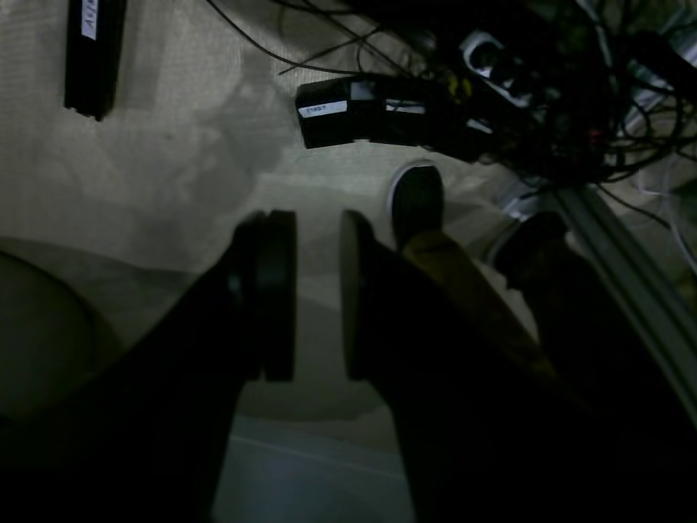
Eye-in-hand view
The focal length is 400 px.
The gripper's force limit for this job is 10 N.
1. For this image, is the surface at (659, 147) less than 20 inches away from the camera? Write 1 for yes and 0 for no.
1
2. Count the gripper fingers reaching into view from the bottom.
Two
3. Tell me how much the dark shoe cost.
Can't tell from the photo
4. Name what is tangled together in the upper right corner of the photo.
A bundle of cables
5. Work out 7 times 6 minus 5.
37
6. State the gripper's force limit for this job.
10 N
